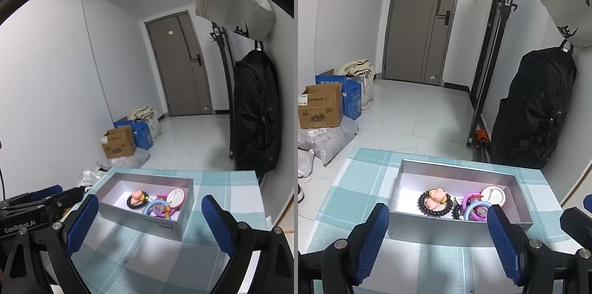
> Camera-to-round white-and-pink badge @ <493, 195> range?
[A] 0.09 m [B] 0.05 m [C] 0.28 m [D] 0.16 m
C
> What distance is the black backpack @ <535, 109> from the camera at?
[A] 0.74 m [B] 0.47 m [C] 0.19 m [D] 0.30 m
B
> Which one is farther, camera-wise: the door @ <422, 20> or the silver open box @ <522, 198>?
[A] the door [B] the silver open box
A
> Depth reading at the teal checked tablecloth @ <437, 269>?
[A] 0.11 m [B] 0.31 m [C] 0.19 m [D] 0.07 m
C
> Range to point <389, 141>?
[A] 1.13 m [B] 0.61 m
A
